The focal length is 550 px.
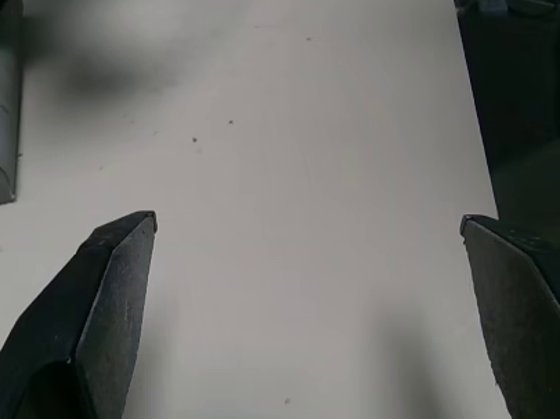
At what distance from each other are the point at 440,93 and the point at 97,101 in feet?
0.51

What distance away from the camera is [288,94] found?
24.2 cm

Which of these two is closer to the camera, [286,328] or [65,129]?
[286,328]

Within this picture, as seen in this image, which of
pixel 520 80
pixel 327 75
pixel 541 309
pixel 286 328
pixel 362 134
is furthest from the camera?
pixel 520 80

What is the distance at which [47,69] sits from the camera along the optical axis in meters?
0.27

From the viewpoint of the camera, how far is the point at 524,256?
9.6 centimetres

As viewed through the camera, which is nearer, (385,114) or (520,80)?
(385,114)

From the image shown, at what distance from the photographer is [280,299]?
6.97 inches

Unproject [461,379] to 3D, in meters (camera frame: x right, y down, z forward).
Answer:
(0.050, 0.047, 0.158)

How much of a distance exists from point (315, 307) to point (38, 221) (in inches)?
4.31

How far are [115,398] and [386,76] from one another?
0.636 feet

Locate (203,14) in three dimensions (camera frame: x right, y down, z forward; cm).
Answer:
(-4.2, -10.8, 29.0)

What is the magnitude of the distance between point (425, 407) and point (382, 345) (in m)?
0.02

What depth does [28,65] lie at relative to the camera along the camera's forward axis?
0.878 ft

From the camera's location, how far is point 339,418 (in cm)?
15.3

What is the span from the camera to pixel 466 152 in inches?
8.33

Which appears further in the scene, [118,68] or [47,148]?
[118,68]

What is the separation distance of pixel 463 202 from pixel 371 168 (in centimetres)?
3.6

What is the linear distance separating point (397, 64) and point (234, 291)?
0.450 feet

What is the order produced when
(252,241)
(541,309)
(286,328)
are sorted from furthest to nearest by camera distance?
(252,241)
(286,328)
(541,309)

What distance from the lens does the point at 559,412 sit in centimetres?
8.2

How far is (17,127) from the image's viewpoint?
232mm

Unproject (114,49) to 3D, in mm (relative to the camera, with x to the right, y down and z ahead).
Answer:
(-86, -84, 273)
